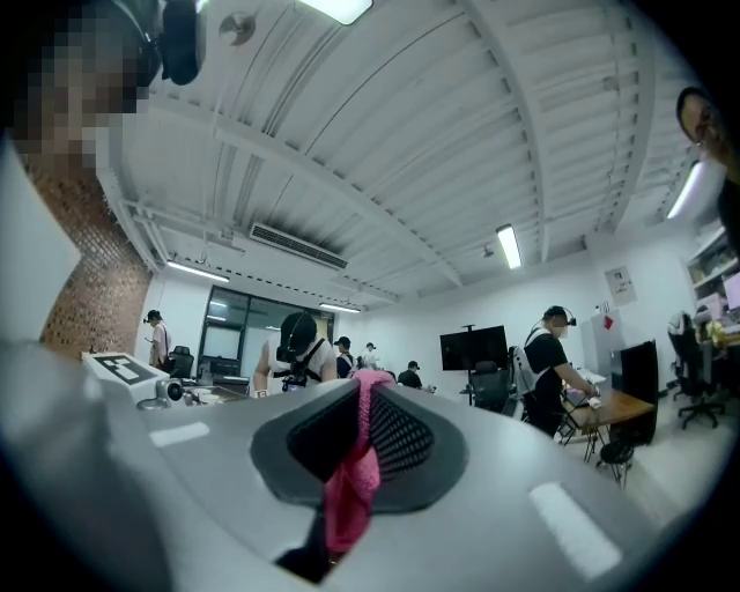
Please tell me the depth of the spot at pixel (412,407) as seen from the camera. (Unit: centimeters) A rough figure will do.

6

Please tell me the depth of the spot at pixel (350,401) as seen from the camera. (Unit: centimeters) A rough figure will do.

9

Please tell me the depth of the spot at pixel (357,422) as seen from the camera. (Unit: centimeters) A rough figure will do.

9

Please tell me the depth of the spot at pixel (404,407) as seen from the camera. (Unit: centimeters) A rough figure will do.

7

